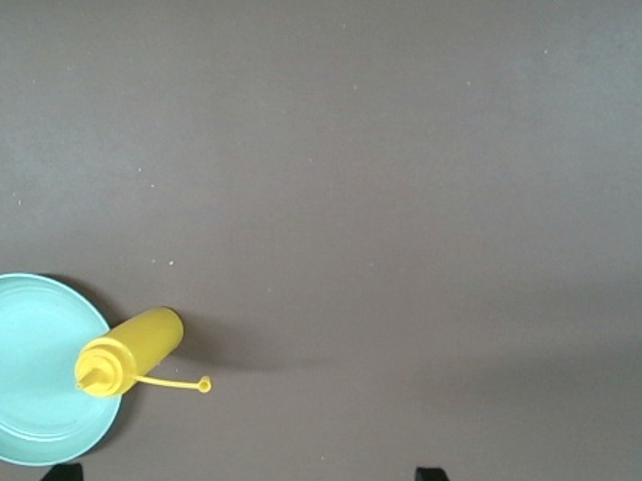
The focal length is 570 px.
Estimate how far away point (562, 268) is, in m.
0.53
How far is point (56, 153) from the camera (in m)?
0.55
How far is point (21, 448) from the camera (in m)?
0.58
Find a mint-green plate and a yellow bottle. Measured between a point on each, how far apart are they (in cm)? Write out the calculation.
Mint-green plate: pixel (12, 337), depth: about 57.7 cm
Yellow bottle: pixel (118, 360), depth: about 42.0 cm
Difference in the image plane: about 15.8 cm
Depth difference = 57.7 - 42.0 = 15.7 cm
Straight-line distance = sqrt(difference in the image plane^2 + depth difference^2) = sqrt(15.8^2 + 15.7^2) = 22.3 cm
